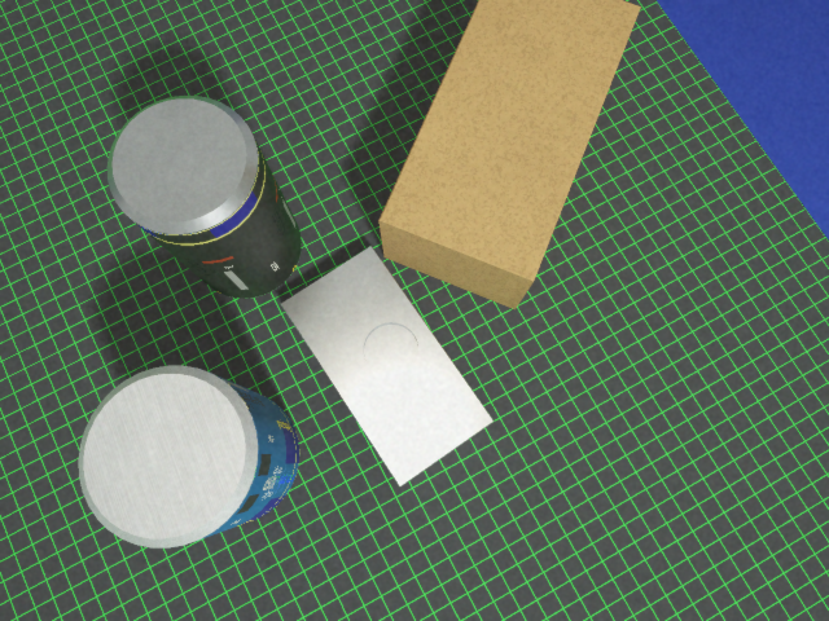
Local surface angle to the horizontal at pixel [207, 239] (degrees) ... 90
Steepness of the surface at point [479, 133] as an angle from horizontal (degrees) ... 0
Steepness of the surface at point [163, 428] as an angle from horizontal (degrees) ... 0
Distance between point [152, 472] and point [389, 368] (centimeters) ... 15
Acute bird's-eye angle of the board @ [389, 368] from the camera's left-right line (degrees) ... 56
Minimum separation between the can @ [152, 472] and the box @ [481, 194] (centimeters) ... 11
